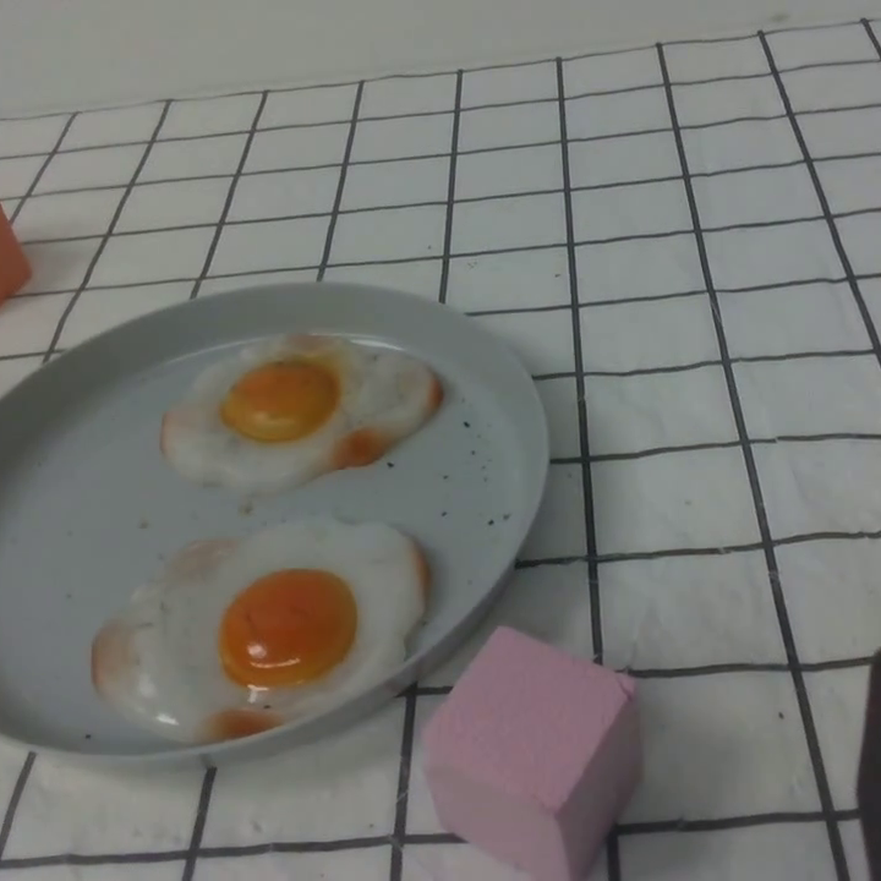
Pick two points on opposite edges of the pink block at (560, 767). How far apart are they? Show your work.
True size ≈ 4.8 cm
Edge pixels: (443, 702), (627, 804)
Size in pixels = √((627 - 443)² + (804 - 702)²) = 210 px
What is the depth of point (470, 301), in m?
0.404
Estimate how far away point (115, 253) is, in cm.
45.9
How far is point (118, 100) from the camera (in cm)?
56.3
